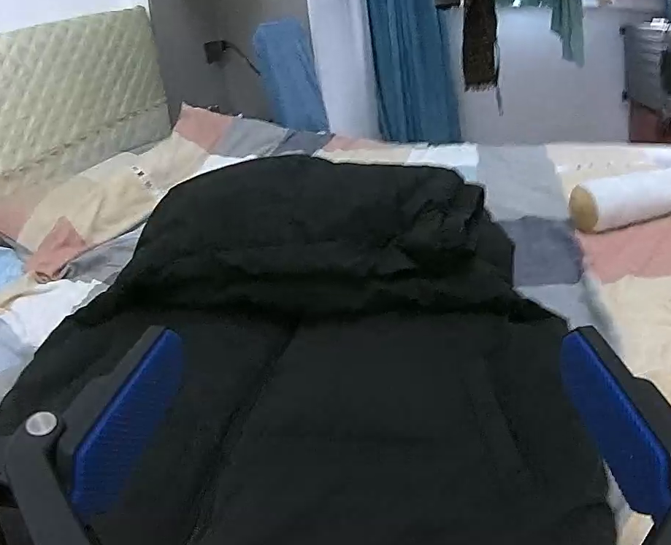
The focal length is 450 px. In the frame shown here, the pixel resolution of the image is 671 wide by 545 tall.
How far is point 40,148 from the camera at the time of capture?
0.966m

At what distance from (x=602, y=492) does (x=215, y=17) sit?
6.245 ft

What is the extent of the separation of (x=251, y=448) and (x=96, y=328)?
0.994ft

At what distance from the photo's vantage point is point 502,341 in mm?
394

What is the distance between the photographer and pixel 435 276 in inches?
17.64

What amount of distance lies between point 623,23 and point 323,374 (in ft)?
7.892

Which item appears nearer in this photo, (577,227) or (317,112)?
(577,227)

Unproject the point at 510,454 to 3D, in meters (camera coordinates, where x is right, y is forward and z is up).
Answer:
(0.118, 0.282, -0.133)

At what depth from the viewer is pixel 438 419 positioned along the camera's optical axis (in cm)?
32.7

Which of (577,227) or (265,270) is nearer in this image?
(265,270)

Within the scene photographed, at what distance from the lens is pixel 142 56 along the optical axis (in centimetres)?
124.6

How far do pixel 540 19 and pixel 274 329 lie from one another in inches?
87.78

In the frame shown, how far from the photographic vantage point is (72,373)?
427 millimetres

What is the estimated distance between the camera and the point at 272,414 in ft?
1.146

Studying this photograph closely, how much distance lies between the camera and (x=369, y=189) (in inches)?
18.79

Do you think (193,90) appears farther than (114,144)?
Yes

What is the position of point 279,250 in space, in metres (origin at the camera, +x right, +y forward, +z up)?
(-0.058, 0.465, 0.022)

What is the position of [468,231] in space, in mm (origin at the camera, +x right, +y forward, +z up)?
(136, 448, 40)

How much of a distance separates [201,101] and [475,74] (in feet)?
3.463

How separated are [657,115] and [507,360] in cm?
184.4

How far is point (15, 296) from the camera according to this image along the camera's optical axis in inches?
25.39

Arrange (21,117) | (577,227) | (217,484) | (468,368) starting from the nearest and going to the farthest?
(217,484) < (468,368) < (577,227) < (21,117)

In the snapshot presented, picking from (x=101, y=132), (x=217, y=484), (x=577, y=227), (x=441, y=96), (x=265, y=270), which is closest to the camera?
(x=217, y=484)
